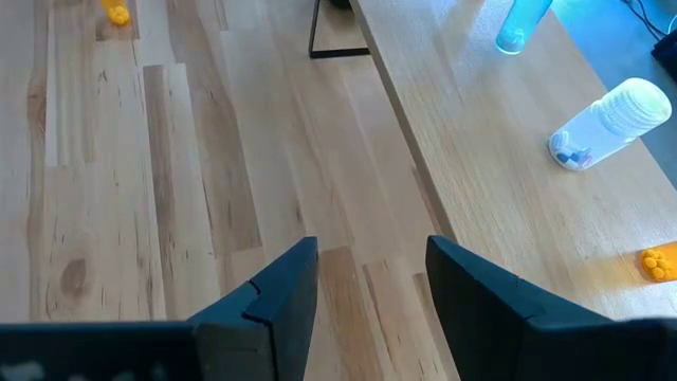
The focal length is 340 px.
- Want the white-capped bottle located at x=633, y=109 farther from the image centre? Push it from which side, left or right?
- Left
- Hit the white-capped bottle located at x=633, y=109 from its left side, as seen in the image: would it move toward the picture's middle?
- No
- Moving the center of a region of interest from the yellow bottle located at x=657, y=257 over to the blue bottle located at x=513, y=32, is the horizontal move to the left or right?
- Left
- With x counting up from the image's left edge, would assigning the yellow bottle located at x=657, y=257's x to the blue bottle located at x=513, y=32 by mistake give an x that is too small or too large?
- Too large
